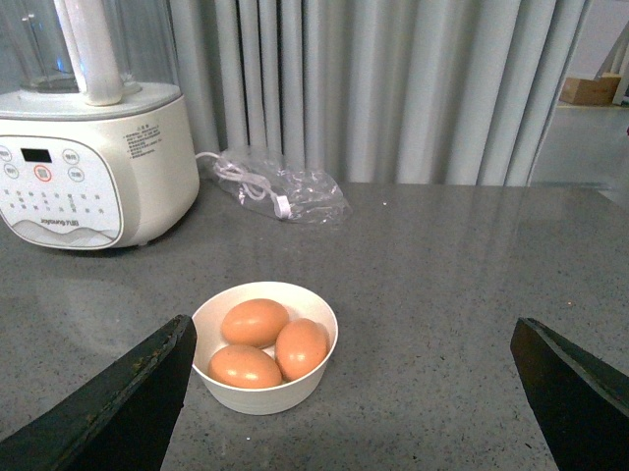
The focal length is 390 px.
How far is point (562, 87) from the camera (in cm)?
60.7
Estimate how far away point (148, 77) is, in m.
0.532
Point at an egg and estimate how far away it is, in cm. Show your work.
Pixel: (254, 323)
Opposite edges: (224, 318), (283, 326)
Apparent size = sqrt((283 - 224)**2 + (326 - 318)**2) = 60 px
Physical size ~ 5.1 cm
Depth = focal length * physical size / apparent size = 390 * 5.1 / 60 = 33.1 cm
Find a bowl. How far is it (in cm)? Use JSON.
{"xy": [300, 301], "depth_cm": 35.1}
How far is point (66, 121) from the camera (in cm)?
38.8
